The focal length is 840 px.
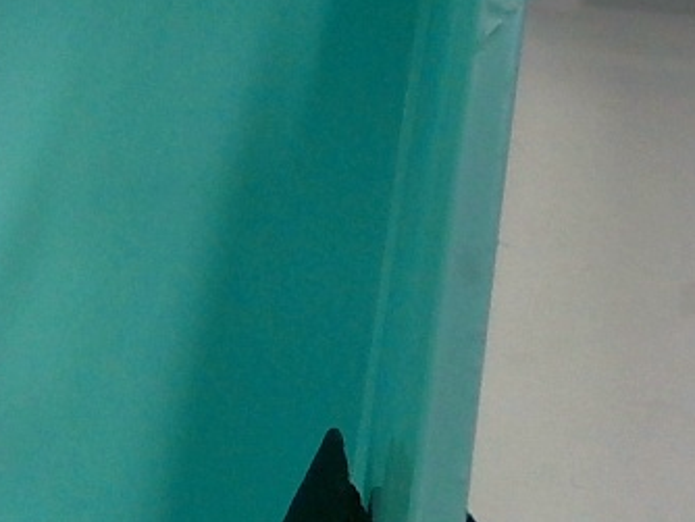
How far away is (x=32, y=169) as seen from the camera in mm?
175

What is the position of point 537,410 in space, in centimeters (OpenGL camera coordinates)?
(7.7, -6.1, -34.8)

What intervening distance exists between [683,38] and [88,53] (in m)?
0.35

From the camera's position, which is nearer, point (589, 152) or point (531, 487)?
point (531, 487)

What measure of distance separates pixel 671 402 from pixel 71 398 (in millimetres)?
268

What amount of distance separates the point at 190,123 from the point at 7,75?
43mm

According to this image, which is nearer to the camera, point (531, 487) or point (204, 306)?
point (204, 306)

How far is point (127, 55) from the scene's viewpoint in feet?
0.59

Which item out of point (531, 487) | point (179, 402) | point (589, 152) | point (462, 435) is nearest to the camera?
point (462, 435)

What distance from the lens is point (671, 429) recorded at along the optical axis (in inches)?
13.66

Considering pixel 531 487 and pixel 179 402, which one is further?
pixel 531 487

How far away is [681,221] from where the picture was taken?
39.4cm

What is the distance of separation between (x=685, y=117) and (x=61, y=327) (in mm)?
347

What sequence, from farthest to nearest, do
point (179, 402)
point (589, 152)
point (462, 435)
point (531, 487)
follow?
point (589, 152) → point (531, 487) → point (179, 402) → point (462, 435)

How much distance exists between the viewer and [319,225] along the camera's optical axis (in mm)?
170

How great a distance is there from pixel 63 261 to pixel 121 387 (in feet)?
0.10

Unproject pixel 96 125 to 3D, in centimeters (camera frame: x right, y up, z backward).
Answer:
(-5.4, 2.9, -17.7)

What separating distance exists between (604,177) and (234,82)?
0.878ft

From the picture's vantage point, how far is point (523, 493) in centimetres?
33.1

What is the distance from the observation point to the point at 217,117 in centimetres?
17.6

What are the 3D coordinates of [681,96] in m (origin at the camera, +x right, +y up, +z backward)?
(0.164, 0.081, -0.424)

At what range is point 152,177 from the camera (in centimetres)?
17.4

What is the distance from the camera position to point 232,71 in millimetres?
178
